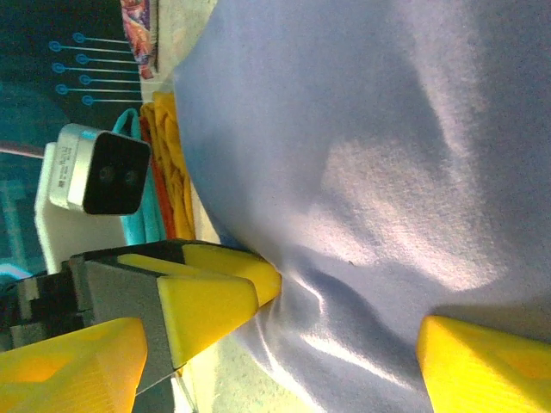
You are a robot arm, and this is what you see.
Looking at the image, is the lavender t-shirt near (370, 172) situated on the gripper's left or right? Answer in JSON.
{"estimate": "right"}
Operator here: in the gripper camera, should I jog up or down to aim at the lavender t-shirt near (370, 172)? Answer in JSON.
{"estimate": "up"}
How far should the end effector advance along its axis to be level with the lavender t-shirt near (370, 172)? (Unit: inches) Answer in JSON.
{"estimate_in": 1.2}
